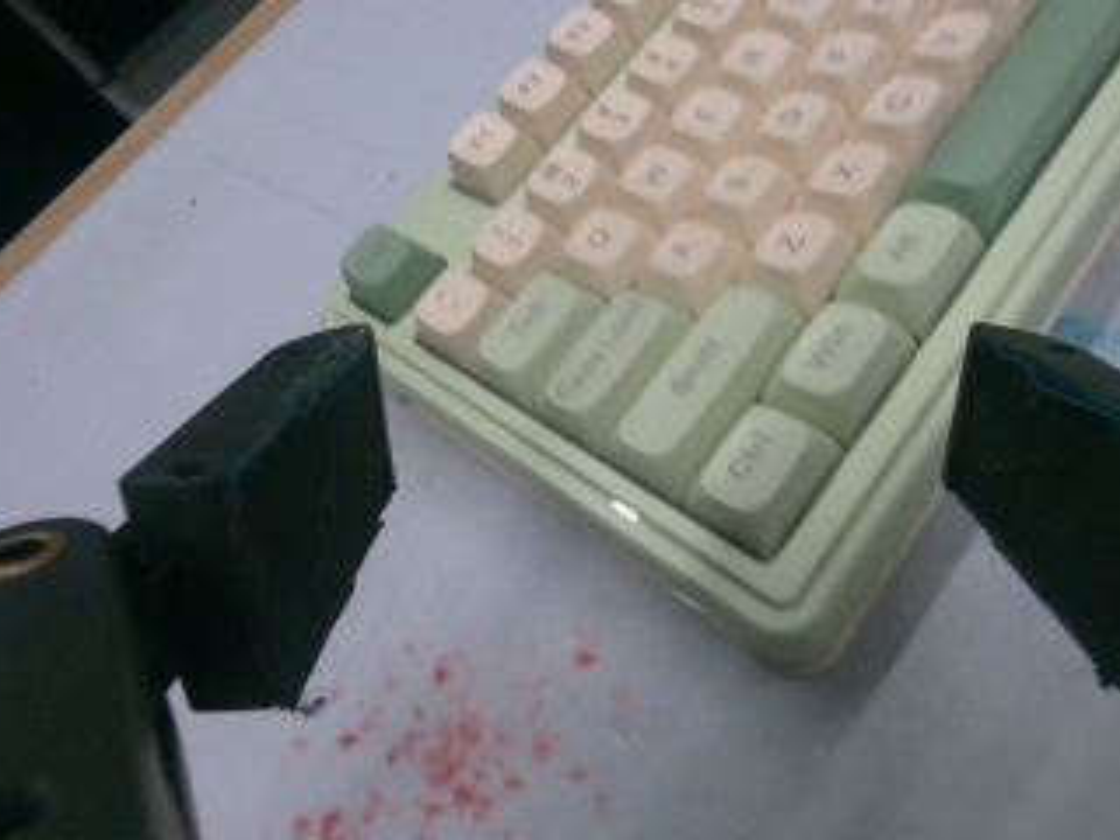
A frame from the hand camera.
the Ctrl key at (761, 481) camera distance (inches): 5
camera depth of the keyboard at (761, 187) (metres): 0.15
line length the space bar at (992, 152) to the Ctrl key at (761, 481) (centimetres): 7
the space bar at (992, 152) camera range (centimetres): 14
